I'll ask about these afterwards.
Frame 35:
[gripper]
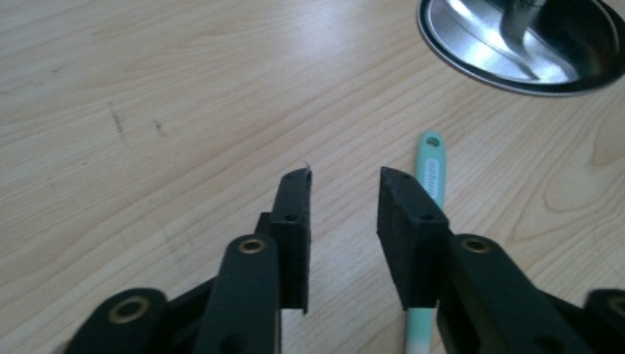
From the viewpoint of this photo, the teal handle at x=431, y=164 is one hundred seventy-one millimetres away.
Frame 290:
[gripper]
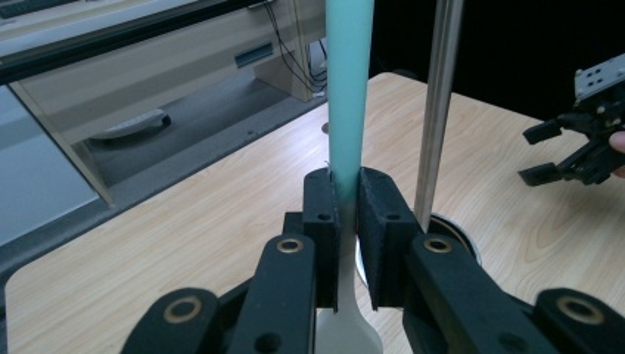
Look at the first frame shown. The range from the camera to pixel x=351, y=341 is one hundred thirty-four millimetres.
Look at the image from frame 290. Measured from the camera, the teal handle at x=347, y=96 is eighty-four millimetres away.
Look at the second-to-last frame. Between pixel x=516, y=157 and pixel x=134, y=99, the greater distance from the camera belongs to pixel x=134, y=99.
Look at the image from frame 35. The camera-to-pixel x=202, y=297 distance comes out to sixty-seven millimetres.
